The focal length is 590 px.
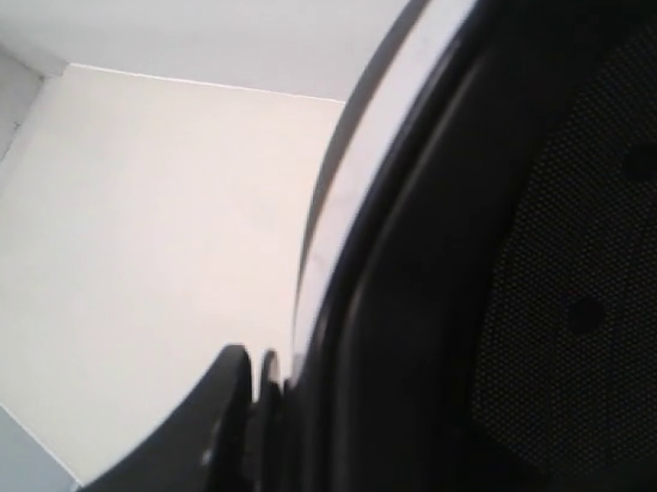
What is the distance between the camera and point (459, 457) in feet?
0.258

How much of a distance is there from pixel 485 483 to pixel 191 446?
0.038 m

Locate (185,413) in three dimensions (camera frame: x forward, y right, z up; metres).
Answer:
(0.089, -0.021, -0.025)

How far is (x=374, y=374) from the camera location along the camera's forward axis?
78 millimetres

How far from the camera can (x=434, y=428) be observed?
8.4cm

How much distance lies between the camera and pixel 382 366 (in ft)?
0.257

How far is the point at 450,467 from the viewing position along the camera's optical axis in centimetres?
7.7

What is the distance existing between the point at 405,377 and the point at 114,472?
0.038 m

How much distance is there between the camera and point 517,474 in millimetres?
76

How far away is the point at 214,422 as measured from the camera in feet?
0.281

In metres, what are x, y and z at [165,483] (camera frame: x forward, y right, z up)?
(0.071, -0.019, -0.028)

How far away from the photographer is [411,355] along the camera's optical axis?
80 mm

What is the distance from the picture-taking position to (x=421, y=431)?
0.084 m

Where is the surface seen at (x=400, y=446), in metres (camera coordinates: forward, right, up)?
(0.078, 0.009, -0.026)
